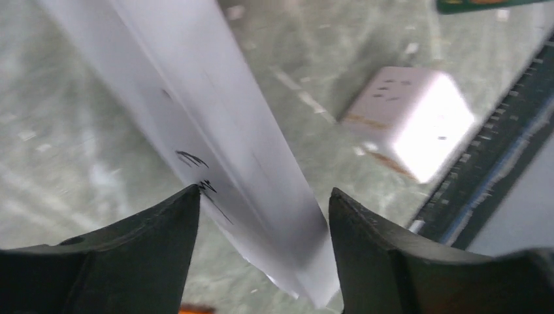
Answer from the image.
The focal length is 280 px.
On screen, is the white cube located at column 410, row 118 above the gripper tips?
yes

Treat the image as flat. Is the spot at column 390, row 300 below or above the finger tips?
below

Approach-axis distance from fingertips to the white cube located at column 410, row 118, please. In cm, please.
4.4

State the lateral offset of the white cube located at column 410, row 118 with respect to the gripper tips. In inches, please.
right by 3.4

